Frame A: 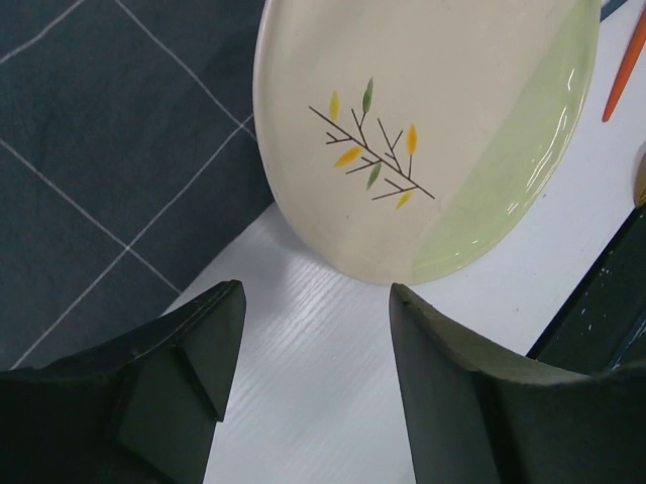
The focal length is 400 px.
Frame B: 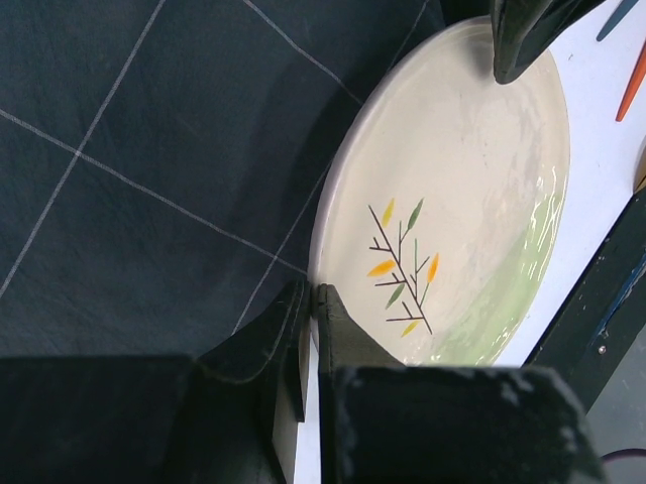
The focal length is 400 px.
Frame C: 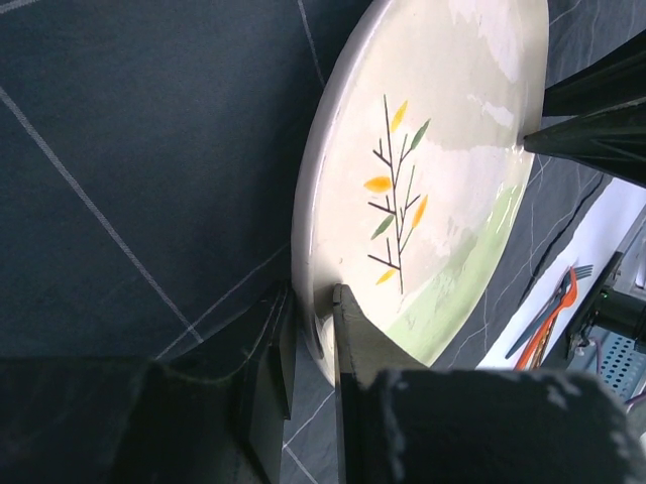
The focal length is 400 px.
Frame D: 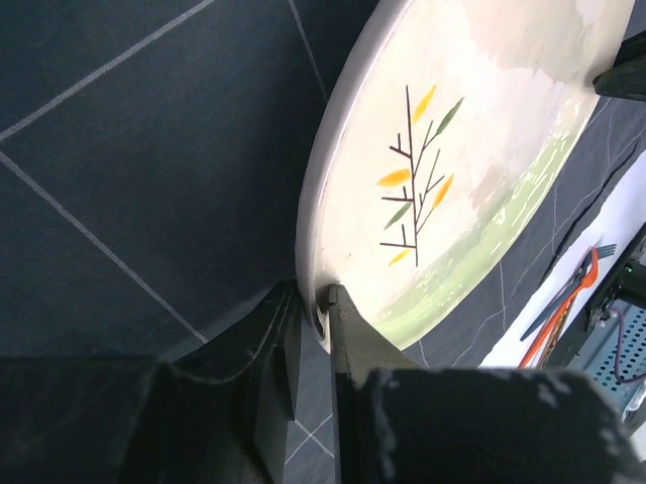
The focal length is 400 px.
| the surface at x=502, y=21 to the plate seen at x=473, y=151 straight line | 0.054 m |
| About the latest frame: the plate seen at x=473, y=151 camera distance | 0.184 m |
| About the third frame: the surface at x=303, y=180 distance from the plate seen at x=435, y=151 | 0.082 m |
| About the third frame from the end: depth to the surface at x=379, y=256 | 0.174 m |
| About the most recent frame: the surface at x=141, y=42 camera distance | 0.093 m |
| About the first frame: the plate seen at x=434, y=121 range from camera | 0.203 m |
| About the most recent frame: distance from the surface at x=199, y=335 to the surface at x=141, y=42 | 0.090 m |
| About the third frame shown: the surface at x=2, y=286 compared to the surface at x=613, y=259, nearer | the surface at x=2, y=286 |
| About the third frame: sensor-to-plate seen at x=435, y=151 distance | 0.174 m |
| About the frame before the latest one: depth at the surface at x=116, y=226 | 0.105 m |
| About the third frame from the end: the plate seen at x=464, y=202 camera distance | 0.204 m |
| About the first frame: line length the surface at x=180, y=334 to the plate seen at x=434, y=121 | 0.167 m |
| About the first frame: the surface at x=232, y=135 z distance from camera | 0.213 m |
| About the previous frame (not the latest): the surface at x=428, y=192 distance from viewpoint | 0.182 m |
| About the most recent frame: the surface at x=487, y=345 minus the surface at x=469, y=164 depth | 0.150 m |
